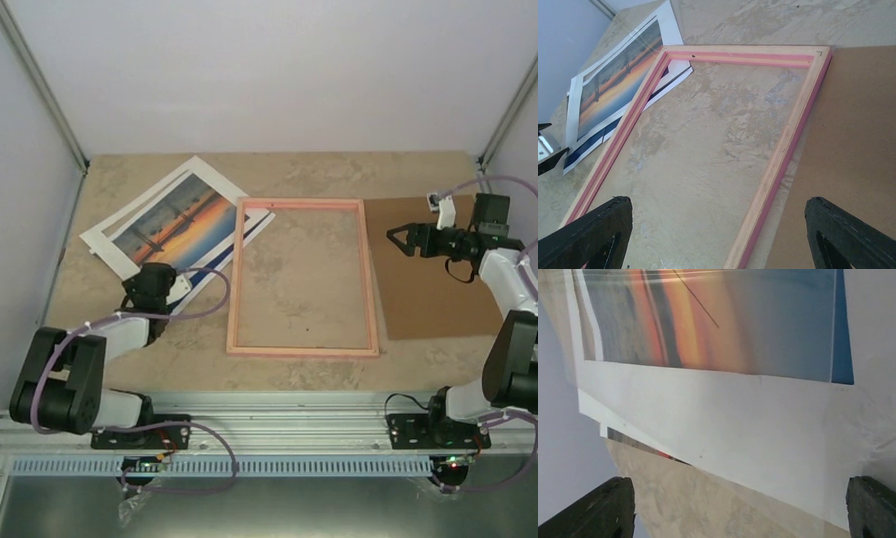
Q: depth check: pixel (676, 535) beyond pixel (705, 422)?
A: yes
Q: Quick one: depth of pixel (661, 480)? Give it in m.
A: 0.230m
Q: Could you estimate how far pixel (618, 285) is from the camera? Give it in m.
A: 0.196m
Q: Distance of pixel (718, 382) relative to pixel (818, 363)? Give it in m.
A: 0.054m
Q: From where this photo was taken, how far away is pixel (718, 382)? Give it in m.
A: 0.137m
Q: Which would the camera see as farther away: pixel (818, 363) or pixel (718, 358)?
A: pixel (718, 358)
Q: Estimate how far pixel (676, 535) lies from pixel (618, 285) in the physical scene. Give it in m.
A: 0.175m
